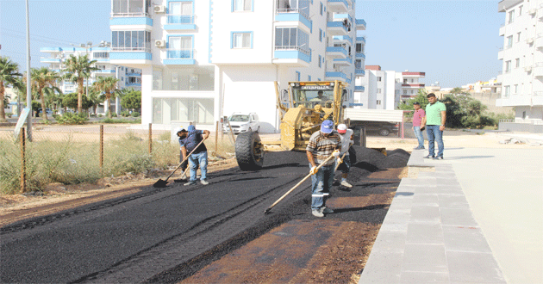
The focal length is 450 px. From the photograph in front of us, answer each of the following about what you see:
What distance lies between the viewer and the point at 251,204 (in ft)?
26.5

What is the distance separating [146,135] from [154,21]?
15423 millimetres

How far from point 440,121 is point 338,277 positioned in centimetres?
868

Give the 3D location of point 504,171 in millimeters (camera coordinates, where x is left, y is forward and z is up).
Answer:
(-5660, 10945, -722)

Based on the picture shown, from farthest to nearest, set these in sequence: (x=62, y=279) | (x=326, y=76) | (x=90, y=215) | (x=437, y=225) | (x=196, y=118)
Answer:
(x=326, y=76)
(x=196, y=118)
(x=90, y=215)
(x=437, y=225)
(x=62, y=279)

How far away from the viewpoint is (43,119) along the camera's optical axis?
163 feet

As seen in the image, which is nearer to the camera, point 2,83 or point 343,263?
point 343,263

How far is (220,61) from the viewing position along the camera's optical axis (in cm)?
3519

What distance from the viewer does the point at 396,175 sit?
11.9 m

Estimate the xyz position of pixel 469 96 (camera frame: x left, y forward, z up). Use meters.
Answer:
(-24.01, 54.72, 5.49)

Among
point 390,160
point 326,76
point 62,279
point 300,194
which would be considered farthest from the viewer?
point 326,76

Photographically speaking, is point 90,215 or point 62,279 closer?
point 62,279

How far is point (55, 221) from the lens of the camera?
6707mm

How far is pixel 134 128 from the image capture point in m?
36.8

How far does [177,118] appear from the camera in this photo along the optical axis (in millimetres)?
38219

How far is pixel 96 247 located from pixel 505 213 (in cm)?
566

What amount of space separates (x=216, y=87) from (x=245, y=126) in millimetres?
7365

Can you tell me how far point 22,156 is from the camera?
9.11 meters

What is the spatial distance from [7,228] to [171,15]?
3372 centimetres

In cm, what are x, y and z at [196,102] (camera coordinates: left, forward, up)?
(631, 3772, 328)

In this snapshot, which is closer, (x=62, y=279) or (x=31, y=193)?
(x=62, y=279)

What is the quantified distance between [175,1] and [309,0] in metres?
11.4

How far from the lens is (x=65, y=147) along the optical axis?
10617 millimetres
